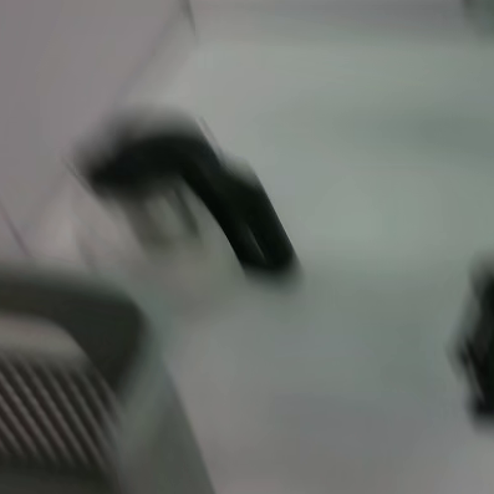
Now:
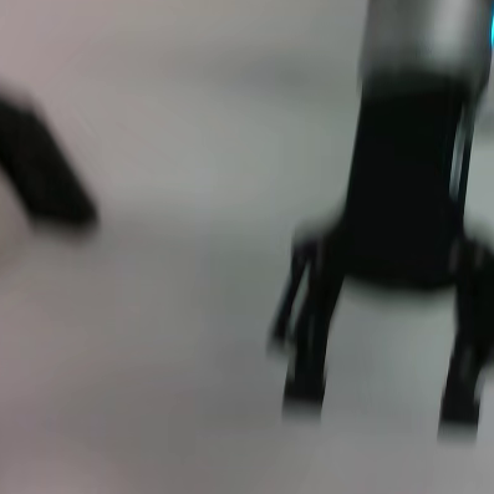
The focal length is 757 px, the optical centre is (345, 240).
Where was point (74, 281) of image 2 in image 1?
[281, 318]
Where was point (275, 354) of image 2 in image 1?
[462, 376]
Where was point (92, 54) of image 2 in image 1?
[275, 121]
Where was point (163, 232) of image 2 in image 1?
[351, 273]
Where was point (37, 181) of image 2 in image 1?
[251, 235]
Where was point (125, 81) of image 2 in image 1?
[304, 143]
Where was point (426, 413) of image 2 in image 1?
out of view
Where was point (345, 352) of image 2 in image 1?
out of view
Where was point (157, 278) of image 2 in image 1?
[350, 313]
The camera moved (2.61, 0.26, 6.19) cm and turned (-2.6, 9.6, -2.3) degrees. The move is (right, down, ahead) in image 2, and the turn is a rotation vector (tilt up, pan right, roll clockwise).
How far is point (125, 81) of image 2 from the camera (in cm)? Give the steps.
Match in image 1: (304, 143)
Lens distortion: small
Corrected for the turn = (304, 143) rotated by (2.6, -9.6, 2.3) degrees = (178, 101)
Parallax in x = 178 − 125 = 53 px
Pixels from centre = 178 − 345 = -167 px
Depth = (focal length × move right − pixels from centre × move ahead) / parallax = (757 × 2.61 − (-167) × 6.19) / 53 = (1975.77 − (-1033.73)) / 53 = 3009.5 / 53 = 56.8 cm
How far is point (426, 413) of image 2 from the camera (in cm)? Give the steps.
Match in image 1: out of view, so can't triangulate
Depth ≈ 39.2 cm
